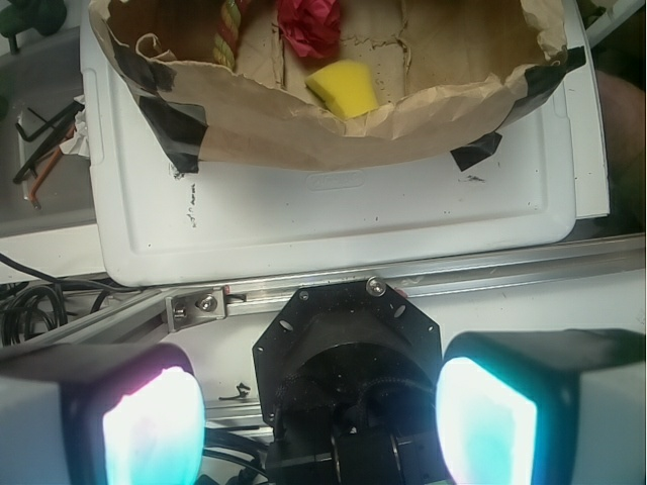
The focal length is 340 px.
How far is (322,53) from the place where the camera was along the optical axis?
26.0cm

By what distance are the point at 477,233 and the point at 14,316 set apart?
43.0 cm

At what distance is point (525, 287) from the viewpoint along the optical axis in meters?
0.27

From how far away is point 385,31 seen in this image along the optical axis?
0.26m

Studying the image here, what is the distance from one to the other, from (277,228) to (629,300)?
1.018ft

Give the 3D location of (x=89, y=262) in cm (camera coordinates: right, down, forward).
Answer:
(-20.0, 1.4, 29.7)

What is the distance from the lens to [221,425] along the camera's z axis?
0.920 feet

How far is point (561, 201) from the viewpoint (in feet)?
0.86

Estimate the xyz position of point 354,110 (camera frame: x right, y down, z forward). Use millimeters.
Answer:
(36, -104, 252)

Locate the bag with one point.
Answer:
(304, 121)

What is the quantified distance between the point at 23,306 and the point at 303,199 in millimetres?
287

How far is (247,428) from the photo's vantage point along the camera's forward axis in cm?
27.8

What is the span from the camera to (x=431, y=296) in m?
0.27

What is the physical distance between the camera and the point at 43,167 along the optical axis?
1.001 ft

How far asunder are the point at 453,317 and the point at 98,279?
1.025 ft
